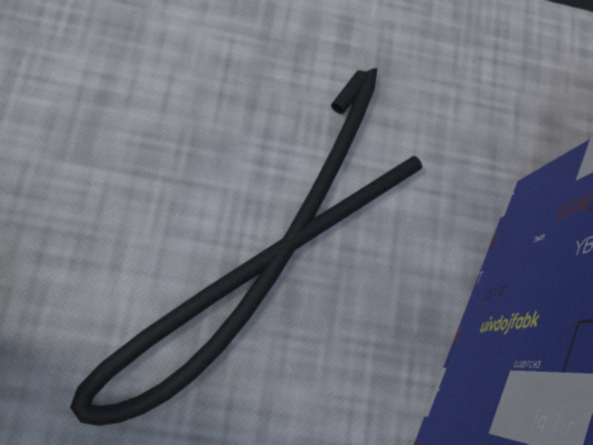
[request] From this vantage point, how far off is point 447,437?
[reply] 17.1 centimeters
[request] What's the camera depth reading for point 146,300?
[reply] 19.2 centimeters
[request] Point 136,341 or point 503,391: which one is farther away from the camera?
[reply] Point 136,341
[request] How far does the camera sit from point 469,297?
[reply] 21.0 centimeters
